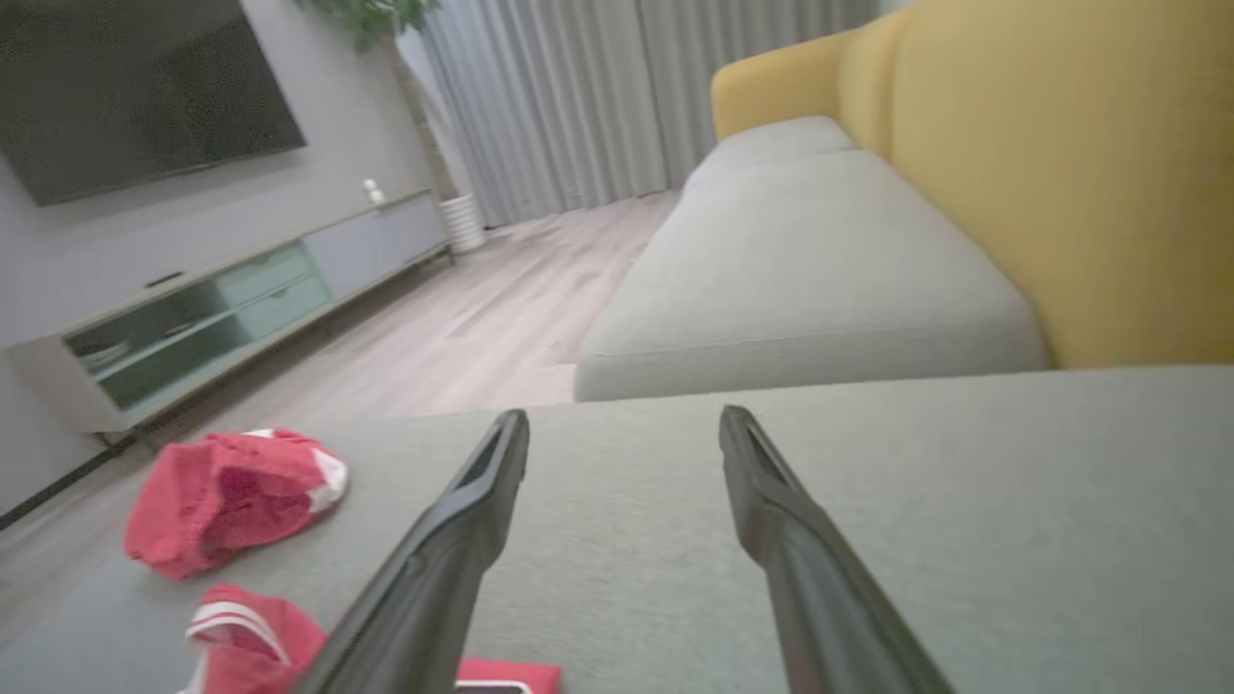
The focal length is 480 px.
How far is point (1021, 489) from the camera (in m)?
0.253
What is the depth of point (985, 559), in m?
0.222
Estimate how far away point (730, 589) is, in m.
0.241
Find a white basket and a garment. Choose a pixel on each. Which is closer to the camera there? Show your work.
White basket: pixel (460, 210), depth: about 327.3 cm
Garment: pixel (242, 488), depth: about 37.3 cm
Depths: 37.3 < 327.3
Closer: garment
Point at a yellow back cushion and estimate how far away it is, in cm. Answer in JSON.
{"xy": [1064, 102], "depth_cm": 45.5}
